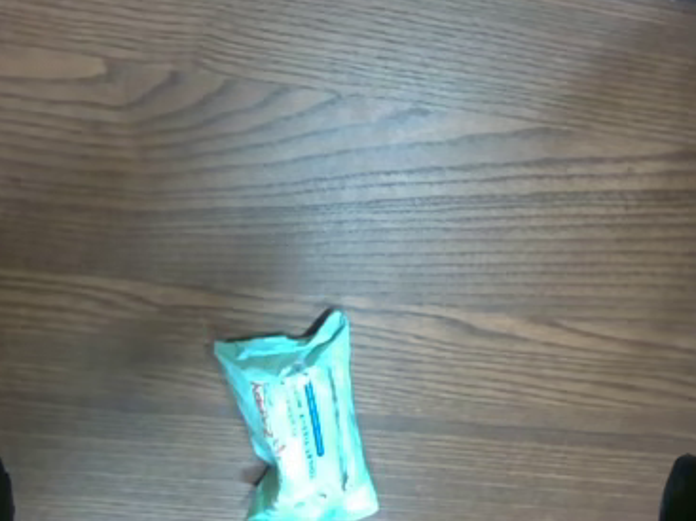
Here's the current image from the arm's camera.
camera to the spot at pixel (332,17) distance pls
No need to be exact. 36 cm.
Give me the range from the camera to the spot at pixel (137,442). No need to be exact. 37 cm.
What distance is the spot at pixel (357,406) from the camera at? No need to be exact. 39 cm.
Camera-to-spot at pixel (365,446) range? No need to be exact. 39 cm.
Find the distance between the spot at pixel (492,273) and the spot at pixel (365,446). No need to be exact. 14 cm.
please estimate depth for the spot at pixel (526,434)
No need to be exact. 41 cm.
